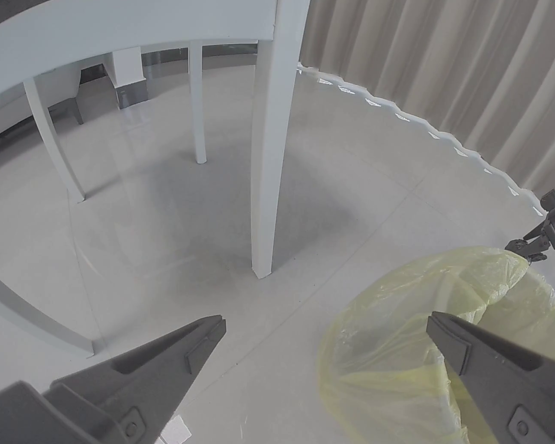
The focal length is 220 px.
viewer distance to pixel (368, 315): 15.6 cm.
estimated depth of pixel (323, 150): 70.4 cm.
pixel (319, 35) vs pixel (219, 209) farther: Pixel (319, 35).
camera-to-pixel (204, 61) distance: 140.1 cm.
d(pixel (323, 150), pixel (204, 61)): 137.1 cm.
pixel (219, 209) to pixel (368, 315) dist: 41.4 cm.
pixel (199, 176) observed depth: 57.0 cm.
